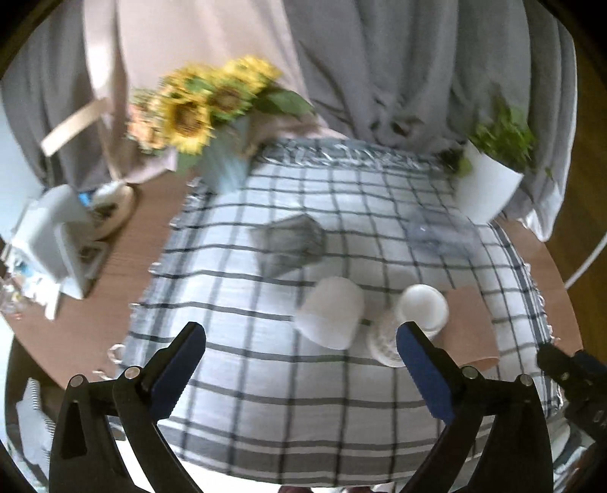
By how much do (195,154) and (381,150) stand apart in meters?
0.41

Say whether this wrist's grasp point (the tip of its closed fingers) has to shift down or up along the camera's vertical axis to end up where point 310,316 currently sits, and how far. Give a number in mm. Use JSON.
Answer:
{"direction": "down", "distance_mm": 25}

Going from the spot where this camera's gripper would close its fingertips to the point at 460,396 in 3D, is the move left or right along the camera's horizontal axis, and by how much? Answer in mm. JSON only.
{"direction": "right", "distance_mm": 53}

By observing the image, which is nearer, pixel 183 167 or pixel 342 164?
pixel 183 167

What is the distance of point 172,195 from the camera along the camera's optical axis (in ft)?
1.56

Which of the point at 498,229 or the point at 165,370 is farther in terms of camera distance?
the point at 498,229

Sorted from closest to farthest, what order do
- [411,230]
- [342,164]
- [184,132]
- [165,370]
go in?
[165,370] → [184,132] → [411,230] → [342,164]

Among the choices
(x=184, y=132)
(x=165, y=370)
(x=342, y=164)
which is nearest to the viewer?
(x=165, y=370)

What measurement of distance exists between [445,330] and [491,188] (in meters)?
0.30

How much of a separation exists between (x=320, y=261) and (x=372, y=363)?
6.38 inches

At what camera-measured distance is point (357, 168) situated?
498 mm

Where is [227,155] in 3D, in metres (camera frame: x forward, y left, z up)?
(0.380, 0.132, 0.185)

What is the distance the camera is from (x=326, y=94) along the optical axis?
0.45m

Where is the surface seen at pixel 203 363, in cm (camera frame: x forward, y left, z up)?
(24.9, 12.0, -13.1)

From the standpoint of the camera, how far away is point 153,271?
33.6 cm

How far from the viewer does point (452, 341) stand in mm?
213

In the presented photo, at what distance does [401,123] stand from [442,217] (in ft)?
0.87

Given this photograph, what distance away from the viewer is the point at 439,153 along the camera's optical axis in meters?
0.47

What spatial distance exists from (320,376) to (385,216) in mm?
294

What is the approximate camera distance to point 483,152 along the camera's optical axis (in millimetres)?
293

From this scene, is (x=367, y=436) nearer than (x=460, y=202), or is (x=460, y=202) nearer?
(x=367, y=436)

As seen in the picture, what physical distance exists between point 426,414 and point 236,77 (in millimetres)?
541

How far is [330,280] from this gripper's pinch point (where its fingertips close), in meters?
0.13

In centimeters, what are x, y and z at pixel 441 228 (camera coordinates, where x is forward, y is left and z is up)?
(31.3, -21.8, 4.6)

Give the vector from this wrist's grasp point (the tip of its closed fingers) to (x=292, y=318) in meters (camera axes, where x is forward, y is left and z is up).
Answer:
(0.156, 0.010, -0.042)

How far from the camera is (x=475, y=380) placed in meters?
0.06

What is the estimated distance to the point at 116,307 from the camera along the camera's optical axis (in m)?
0.29
